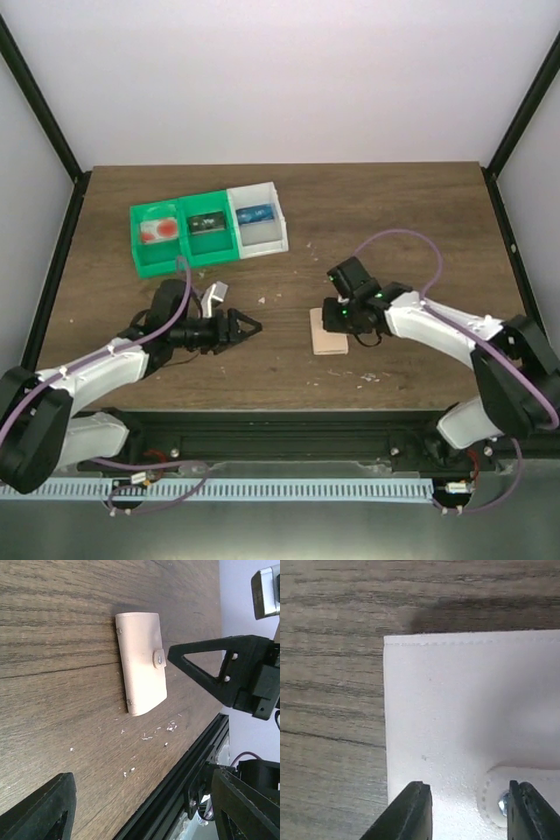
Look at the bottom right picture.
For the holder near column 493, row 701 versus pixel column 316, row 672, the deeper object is pixel column 316, row 672.
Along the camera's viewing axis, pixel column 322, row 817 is 17.4 centimeters out.
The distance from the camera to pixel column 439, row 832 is 12.7 centimeters.
